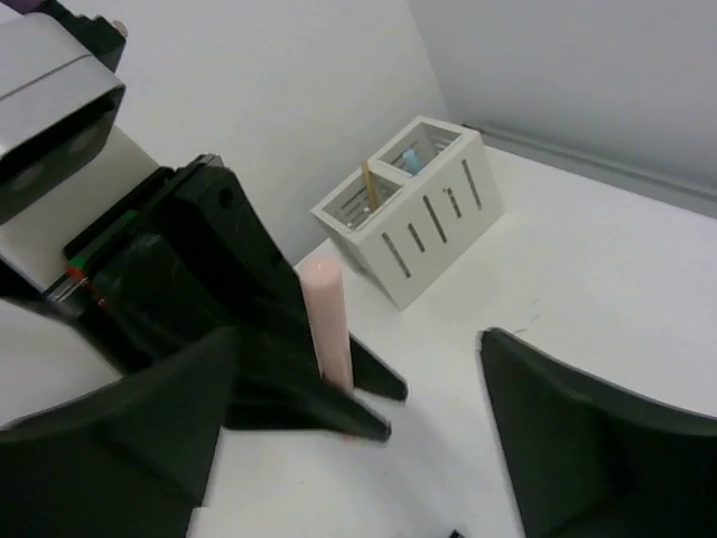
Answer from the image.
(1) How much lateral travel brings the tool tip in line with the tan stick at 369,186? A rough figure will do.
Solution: 9 millimetres to the right
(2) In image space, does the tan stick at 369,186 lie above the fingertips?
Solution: yes
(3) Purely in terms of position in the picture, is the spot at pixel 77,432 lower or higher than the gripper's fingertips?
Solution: lower
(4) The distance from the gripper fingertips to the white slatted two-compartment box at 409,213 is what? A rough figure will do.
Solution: 348 millimetres
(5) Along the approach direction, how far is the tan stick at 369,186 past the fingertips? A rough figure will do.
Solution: 351 millimetres
